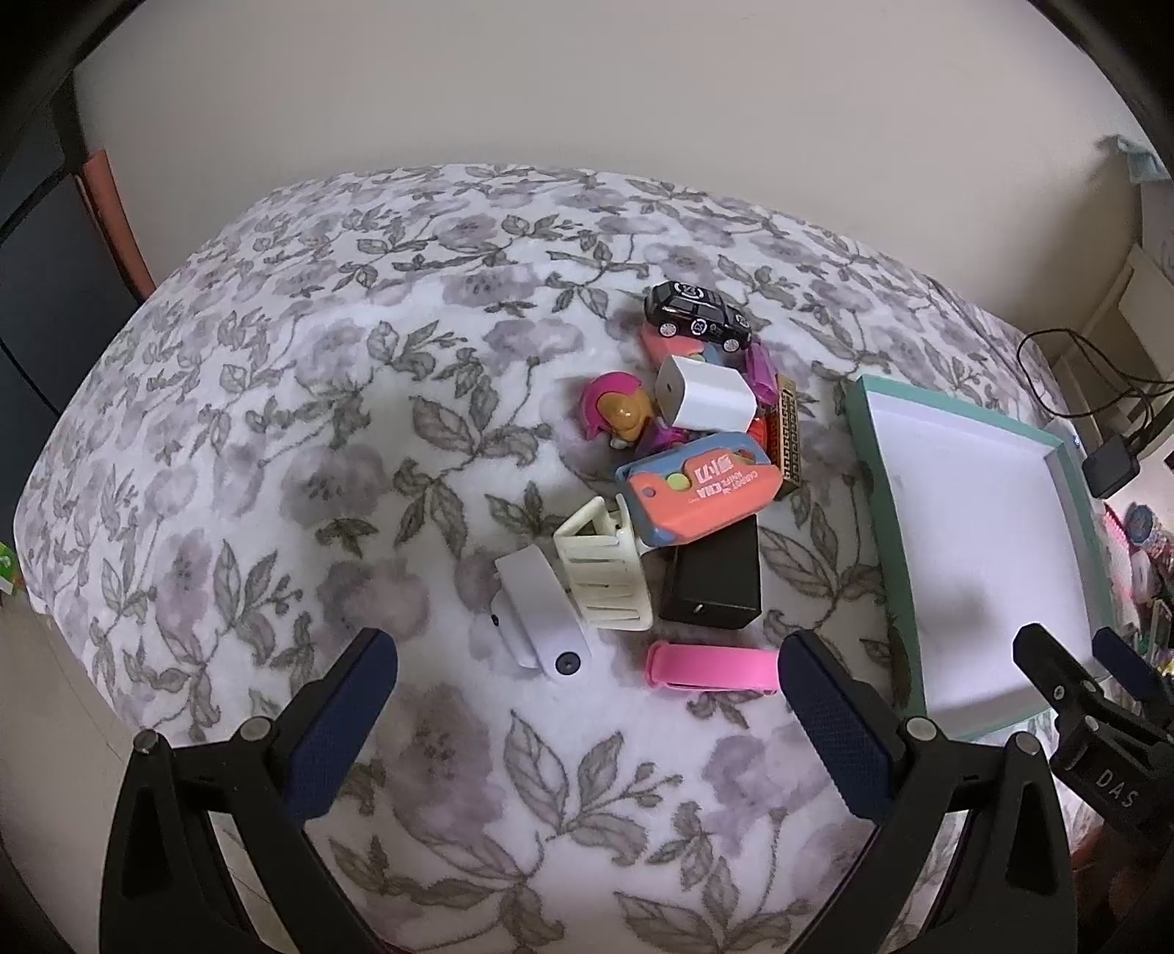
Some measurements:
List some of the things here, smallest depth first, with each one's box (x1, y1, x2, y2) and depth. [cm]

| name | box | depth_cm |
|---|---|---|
| white plastic device | [490, 545, 591, 682] | 16.4 |
| pink plastic clip | [644, 641, 780, 693] | 16.7 |
| white plastic device | [553, 496, 654, 631] | 17.5 |
| orange and blue box | [616, 433, 782, 547] | 18.3 |
| black box | [659, 516, 762, 630] | 18.7 |
| white plastic device | [655, 355, 757, 433] | 20.8 |
| pink and brown toy | [579, 371, 655, 449] | 22.1 |
| pink plastic clip | [743, 340, 779, 407] | 24.3 |
| black toy car | [644, 281, 751, 353] | 25.1 |
| orange and blue box | [641, 321, 725, 370] | 27.0 |

